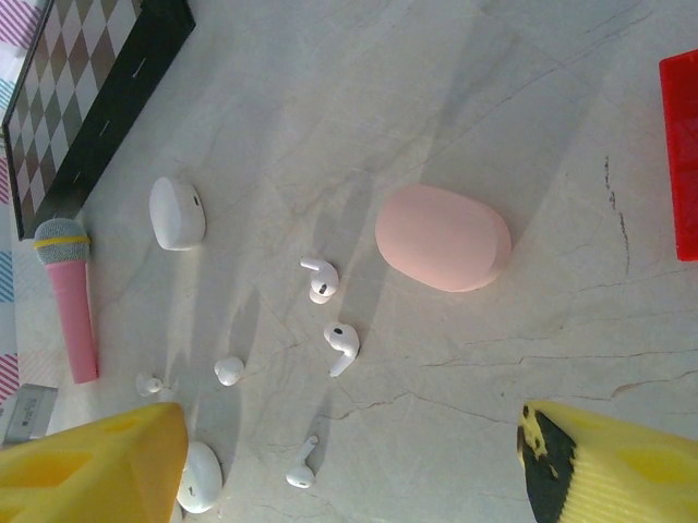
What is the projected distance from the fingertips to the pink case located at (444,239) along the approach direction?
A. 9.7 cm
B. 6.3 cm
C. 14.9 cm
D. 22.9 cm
A. 9.7 cm
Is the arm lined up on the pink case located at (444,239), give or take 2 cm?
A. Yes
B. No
B. No
